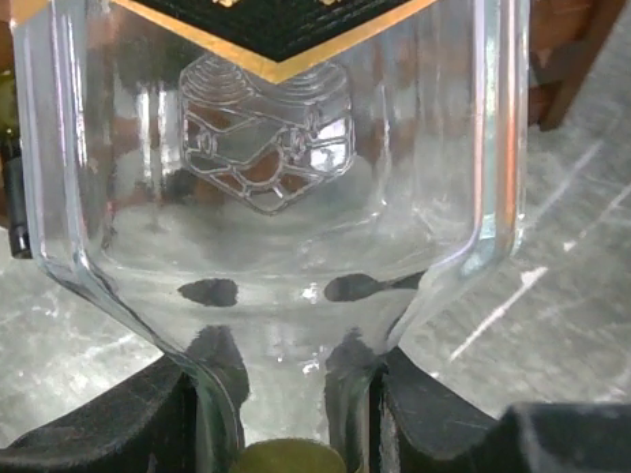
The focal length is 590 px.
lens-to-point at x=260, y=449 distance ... 88 mm.
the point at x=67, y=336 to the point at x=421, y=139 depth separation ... 414 mm.
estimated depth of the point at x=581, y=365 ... 418 mm.
